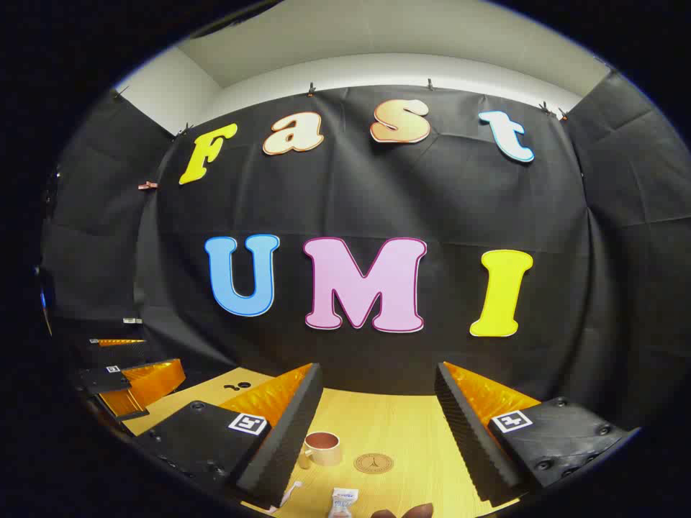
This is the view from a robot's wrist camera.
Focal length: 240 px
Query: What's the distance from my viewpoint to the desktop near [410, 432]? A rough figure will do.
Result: Looks like 43 centimeters.
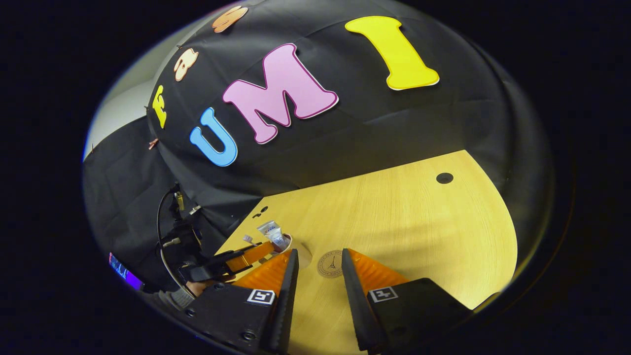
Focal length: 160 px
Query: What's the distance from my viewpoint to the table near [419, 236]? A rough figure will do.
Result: Looks like 26 centimeters.
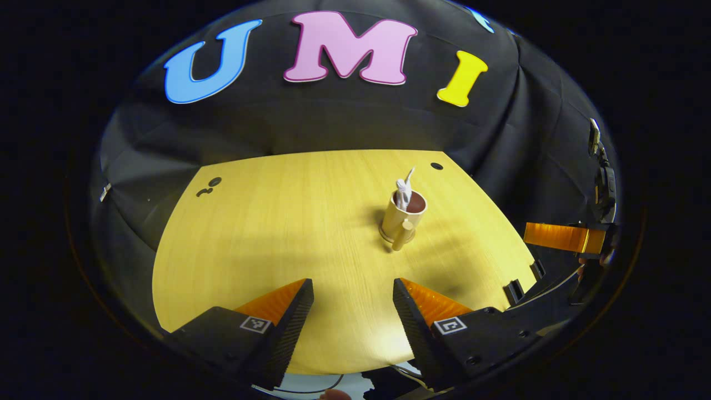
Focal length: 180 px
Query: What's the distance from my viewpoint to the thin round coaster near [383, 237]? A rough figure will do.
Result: Looks like 40 centimeters.
